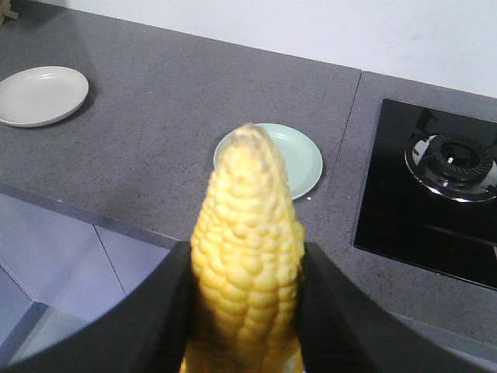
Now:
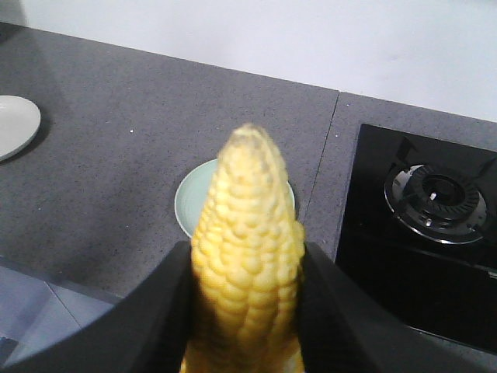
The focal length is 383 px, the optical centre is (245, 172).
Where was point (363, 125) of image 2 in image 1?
[384, 100]
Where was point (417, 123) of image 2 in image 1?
[435, 100]
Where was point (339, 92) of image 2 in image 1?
[362, 71]
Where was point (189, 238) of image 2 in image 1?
hidden
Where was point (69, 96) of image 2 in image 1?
[111, 70]
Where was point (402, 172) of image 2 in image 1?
[421, 141]
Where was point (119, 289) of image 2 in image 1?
[166, 230]
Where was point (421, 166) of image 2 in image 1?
[439, 135]
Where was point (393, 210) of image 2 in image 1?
[412, 172]
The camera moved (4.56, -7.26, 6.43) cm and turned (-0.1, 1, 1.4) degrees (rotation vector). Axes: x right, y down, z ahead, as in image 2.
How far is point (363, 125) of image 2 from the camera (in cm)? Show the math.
Same point in image 1: (384, 100)
Lens distortion: small
Corrected for the turn = (384, 100) rotated by (0.1, -1, -1.4) degrees = (375, 96)
Parallax in y = 96 - 125 = -29 px
Pixels from centre = 96 - 172 = -76 px
Depth = (focal length * move down - pixels from centre * move ahead) / parallax = (383 * (-7.26) - (-76) * 6.43) / (-29) = (-2780.58 - (-488.68)) / (-29) = -2291.9 / (-29) = 79.0 cm
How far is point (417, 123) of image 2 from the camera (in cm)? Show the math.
Same point in image 1: (435, 100)
Lens distortion: small
Corrected for the turn = (435, 100) rotated by (0.1, -1, -1.4) degrees = (425, 95)
Parallax in y = 95 - 123 = -28 px
Pixels from centre = 95 - 172 = -77 px
Depth = (focal length * move down - pixels from centre * move ahead) / parallax = (383 * (-7.26) - (-77) * 6.43) / (-28) = (-2780.58 - (-495.11)) / (-28) = -2285.47 / (-28) = 81.6 cm
